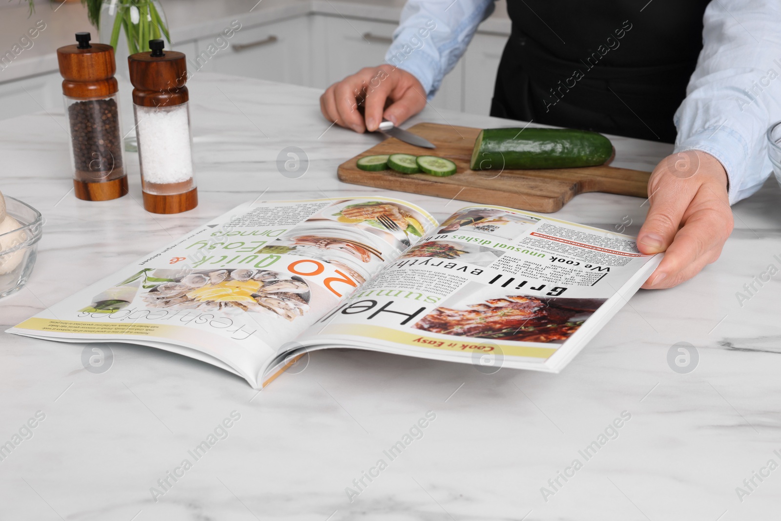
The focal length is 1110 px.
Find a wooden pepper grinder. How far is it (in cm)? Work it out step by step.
Location: (163, 129)
Edge pixels: (154, 40), (171, 212)
Apparent size = sqrt((171 - 154)**2 + (212 - 40)**2) = 173 px
True size ~ 15.7 cm
Distance = focal length * true size / apparent size = 1110 * 15.7 / 173 = 100.7 cm
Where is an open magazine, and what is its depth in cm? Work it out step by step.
Location: (359, 285)
Edge pixels: (12, 327), (654, 266)
Apparent size = sqrt((654 - 12)**2 + (327 - 266)**2) = 645 px
True size ~ 49.2 cm
Distance = focal length * true size / apparent size = 1110 * 49.2 / 645 = 84.7 cm
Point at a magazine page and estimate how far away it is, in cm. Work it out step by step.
Location: (239, 281)
Edge pixels: (11, 331), (436, 222)
Apparent size = sqrt((436 - 11)**2 + (331 - 222)**2) = 439 px
True size ~ 34.3 cm
Distance = focal length * true size / apparent size = 1110 * 34.3 / 439 = 86.7 cm
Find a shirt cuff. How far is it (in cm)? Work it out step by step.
Location: (725, 155)
Edge pixels: (701, 130), (753, 191)
Apparent size = sqrt((753 - 701)**2 + (191 - 130)**2) = 80 px
True size ~ 7.4 cm
Distance = focal length * true size / apparent size = 1110 * 7.4 / 80 = 102.7 cm
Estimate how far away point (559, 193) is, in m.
1.075
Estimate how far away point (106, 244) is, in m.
0.981
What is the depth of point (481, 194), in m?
1.093
